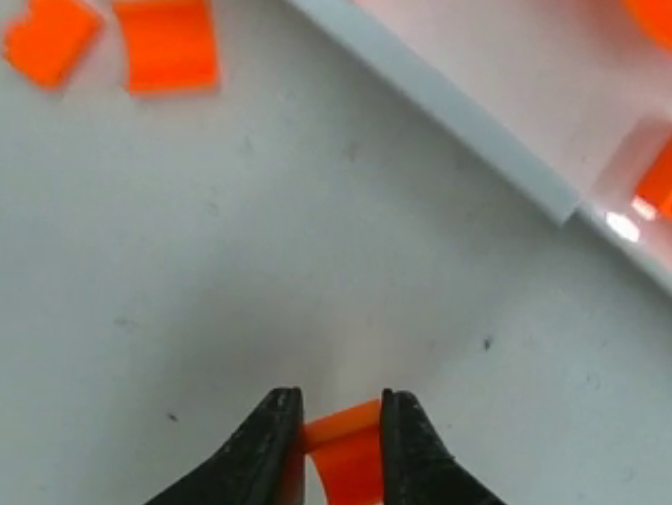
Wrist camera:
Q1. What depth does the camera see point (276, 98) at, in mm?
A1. It's about 156 mm away.

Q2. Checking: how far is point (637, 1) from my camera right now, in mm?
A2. Roughly 129 mm from the viewpoint.

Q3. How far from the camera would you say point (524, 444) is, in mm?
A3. Looks like 176 mm.

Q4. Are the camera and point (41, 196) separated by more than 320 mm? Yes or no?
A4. no

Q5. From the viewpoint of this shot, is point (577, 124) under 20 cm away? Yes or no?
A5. yes

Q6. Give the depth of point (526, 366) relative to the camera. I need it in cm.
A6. Roughly 17.1 cm from the viewpoint.

